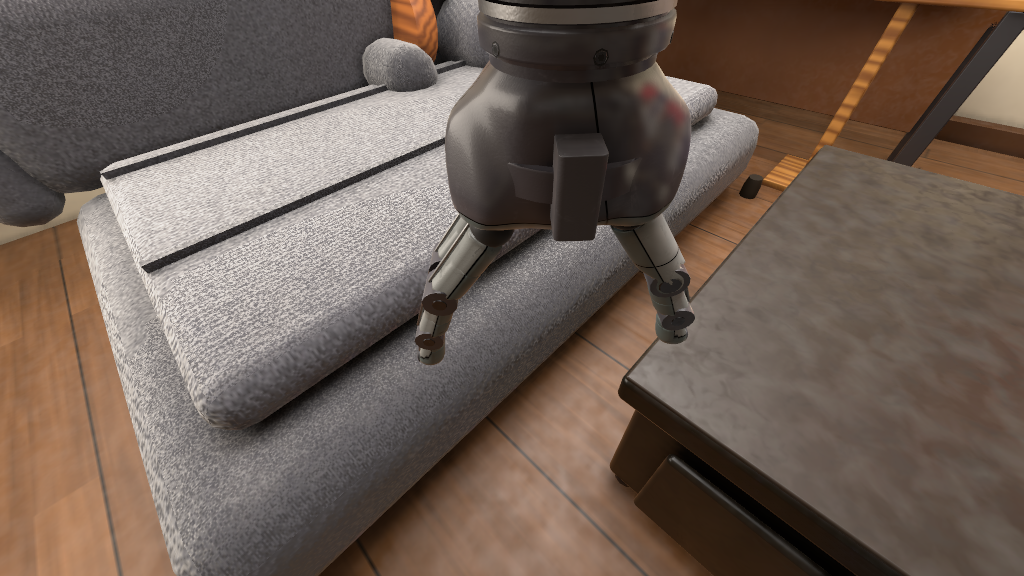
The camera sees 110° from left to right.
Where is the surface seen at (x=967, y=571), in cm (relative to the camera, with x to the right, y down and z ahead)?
(47.3, 29.5, 37.9)

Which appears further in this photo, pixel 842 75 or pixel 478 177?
pixel 842 75

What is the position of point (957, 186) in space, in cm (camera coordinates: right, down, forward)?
(105.1, -23.9, 85.9)

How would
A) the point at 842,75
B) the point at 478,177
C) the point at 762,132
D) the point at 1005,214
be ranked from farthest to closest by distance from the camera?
the point at 762,132, the point at 842,75, the point at 1005,214, the point at 478,177

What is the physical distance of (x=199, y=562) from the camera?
526mm

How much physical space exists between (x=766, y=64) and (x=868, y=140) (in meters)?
0.71

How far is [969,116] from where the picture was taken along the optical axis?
192.0 cm

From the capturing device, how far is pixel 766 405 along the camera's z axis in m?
0.51

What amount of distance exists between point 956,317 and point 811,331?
24.8 centimetres

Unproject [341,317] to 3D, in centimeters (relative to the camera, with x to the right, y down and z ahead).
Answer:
(-30.9, 5.4, 66.1)

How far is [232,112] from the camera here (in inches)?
51.59

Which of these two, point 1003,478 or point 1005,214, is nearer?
point 1003,478

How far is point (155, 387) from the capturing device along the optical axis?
27.89 inches

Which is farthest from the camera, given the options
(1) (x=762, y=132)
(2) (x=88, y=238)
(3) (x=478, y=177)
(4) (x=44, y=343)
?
(1) (x=762, y=132)

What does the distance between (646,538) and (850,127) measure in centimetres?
259.6

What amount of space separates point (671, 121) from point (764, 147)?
94.23 inches

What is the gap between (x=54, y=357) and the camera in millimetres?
1178

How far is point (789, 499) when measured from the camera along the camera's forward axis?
437 millimetres

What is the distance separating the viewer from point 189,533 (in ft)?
1.78

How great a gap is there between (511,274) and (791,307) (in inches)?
21.67

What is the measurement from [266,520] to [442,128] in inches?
43.15

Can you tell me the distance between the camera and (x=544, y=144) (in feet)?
0.37

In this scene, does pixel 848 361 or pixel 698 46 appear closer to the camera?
pixel 848 361
